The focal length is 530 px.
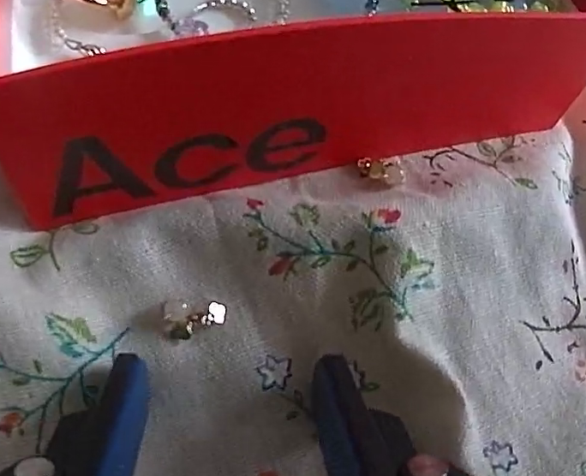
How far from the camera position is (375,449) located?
86 mm

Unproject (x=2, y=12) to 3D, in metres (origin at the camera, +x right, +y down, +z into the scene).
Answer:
(-0.068, -0.055, 0.105)

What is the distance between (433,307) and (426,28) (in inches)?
2.60

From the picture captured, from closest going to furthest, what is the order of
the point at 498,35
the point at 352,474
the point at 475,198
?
1. the point at 352,474
2. the point at 498,35
3. the point at 475,198

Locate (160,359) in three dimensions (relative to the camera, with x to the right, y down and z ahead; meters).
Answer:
(-0.031, 0.029, 0.118)

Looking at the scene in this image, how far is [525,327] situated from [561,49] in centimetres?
7.8

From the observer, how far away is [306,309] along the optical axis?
13.1 cm

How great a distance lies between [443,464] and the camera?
0.265 ft

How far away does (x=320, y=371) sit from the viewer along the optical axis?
111mm

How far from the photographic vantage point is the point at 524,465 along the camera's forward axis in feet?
0.359

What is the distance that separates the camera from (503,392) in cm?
12.2

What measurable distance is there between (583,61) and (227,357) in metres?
0.135

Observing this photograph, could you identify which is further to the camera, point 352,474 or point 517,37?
point 517,37

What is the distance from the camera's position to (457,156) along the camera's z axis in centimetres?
16.1

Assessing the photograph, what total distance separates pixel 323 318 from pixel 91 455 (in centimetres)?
6.8

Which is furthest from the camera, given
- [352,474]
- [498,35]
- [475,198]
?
[475,198]

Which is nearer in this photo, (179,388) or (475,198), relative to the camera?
(179,388)

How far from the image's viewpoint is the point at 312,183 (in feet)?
0.483

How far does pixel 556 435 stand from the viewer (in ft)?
0.381

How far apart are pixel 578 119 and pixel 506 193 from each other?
68 millimetres

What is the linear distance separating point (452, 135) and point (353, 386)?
0.090 m

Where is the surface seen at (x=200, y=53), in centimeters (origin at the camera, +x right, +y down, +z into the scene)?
(-1.7, -3.5, 9.4)

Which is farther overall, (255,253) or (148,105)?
(255,253)
